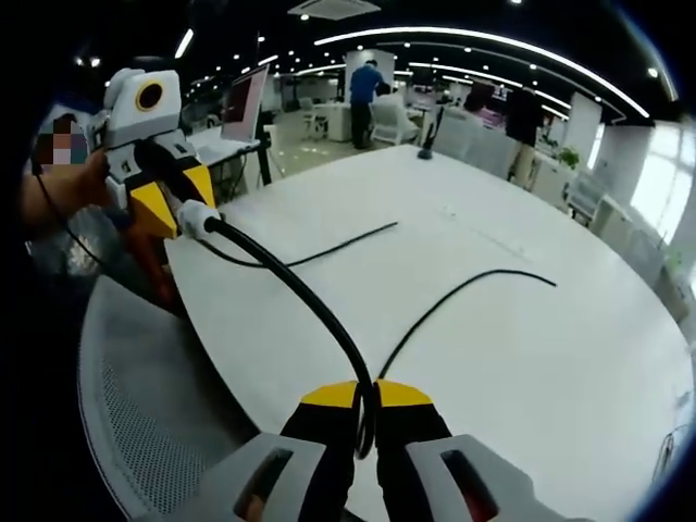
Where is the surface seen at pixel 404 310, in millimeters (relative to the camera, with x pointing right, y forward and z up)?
(69, 340, -61)

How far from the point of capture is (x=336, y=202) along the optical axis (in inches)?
22.39

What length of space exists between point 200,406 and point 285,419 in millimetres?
114

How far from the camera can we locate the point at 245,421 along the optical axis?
21.8cm

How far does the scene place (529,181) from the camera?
218.5cm

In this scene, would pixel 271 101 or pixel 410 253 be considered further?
pixel 271 101

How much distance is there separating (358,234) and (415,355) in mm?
276

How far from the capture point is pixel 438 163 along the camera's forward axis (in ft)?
2.927

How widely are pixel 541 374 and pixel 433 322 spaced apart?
0.685 feet

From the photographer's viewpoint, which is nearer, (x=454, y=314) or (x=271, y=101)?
(x=454, y=314)

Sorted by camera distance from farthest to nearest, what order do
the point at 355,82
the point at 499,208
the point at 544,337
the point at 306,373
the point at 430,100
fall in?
the point at 430,100 > the point at 355,82 > the point at 499,208 > the point at 544,337 > the point at 306,373

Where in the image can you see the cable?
[310,295]

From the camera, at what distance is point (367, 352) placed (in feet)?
0.944

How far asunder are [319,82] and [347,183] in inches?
227.32

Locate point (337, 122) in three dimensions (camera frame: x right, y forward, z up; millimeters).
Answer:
(-358, 3399, 2564)

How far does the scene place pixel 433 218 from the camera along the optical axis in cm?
53.8

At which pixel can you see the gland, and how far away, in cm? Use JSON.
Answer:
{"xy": [198, 221], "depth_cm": 10.0}

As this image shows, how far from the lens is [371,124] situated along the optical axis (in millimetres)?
2945

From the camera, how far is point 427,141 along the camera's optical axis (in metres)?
2.233
